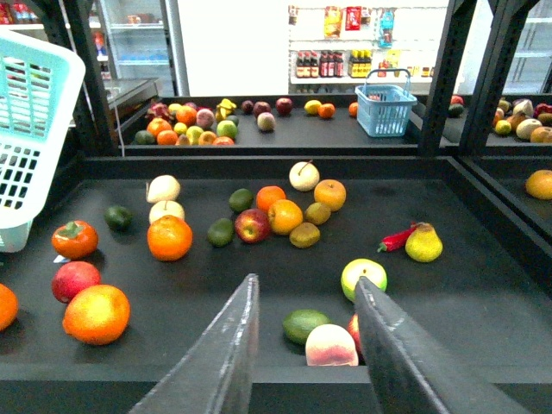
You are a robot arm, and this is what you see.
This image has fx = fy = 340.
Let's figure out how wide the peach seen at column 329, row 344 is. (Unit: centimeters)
7.2 centimeters
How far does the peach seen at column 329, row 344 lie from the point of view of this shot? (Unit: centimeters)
49.8 centimeters
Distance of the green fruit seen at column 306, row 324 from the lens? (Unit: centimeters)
55.8 centimeters
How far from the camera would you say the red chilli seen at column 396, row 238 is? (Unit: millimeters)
793 millimeters
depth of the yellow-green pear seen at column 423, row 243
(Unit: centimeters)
73.8 centimeters
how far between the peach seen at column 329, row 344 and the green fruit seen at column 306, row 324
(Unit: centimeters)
6.8 centimeters
